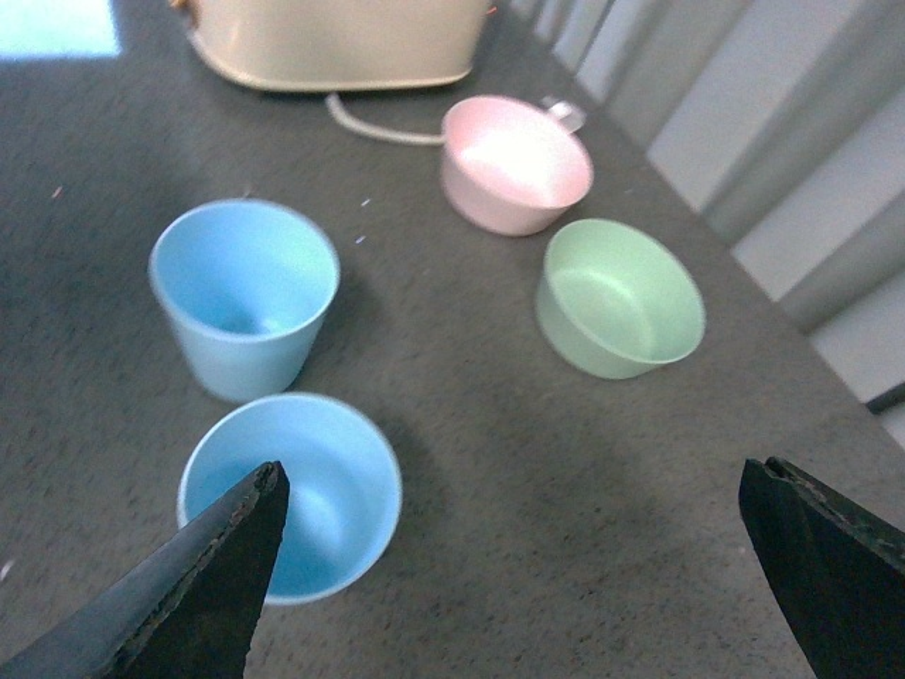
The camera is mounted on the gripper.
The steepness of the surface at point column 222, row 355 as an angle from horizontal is 82°.
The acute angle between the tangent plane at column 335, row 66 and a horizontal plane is 84°.
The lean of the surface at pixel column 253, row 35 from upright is 8°.
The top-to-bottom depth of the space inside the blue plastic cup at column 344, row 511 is 7.8 centimetres.
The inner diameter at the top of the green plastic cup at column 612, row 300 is 11.5 centimetres.
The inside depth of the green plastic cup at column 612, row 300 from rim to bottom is 4.3 centimetres.
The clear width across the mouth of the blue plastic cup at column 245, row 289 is 7.1 centimetres.
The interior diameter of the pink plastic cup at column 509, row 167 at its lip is 11.3 centimetres.
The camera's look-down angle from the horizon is 52°.
